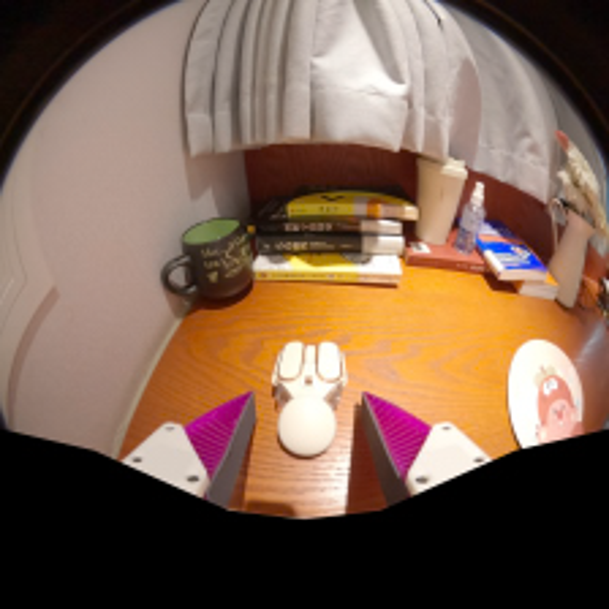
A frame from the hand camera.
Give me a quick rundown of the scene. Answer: A two-finger gripper is over a wooden desk with a white rounded object between its fingers. Along the back are a dark mug, a stack of books, a pale cup and a clear bottle, with a grey-white curtain hanging above. A white oval item with a pink and red cartoon picture is on the right.
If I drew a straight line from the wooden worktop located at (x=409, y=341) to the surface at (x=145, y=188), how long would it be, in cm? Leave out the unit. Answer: 34.7
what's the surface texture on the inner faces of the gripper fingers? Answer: Parallel ridges
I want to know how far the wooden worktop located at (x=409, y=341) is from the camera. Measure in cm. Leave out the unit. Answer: 25.2
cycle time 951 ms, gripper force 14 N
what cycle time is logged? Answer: 951 ms
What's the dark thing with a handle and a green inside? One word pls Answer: Mug
